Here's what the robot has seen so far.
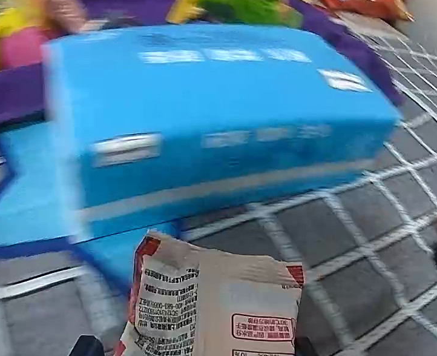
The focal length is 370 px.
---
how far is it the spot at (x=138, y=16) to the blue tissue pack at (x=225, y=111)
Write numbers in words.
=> Nine inches
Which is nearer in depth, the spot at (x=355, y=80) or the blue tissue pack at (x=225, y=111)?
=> The blue tissue pack at (x=225, y=111)
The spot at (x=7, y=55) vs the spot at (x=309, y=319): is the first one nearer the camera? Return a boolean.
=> False
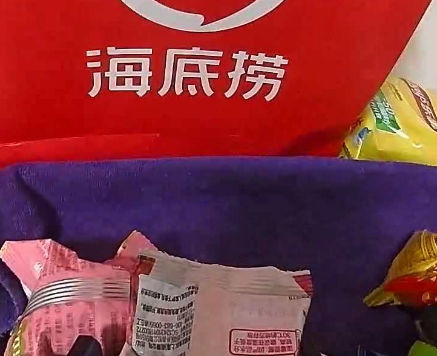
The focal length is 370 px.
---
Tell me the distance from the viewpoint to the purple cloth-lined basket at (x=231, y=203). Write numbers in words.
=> Nine inches
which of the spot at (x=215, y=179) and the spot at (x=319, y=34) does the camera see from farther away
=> The spot at (x=215, y=179)
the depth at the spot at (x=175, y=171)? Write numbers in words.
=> Eight inches
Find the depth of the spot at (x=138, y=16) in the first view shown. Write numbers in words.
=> Thirteen inches
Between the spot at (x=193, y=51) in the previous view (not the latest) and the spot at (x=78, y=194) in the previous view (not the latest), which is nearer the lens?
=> The spot at (x=78, y=194) in the previous view (not the latest)
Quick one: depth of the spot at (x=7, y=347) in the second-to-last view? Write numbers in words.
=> Four inches
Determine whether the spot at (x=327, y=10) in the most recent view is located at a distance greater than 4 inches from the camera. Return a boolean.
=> True
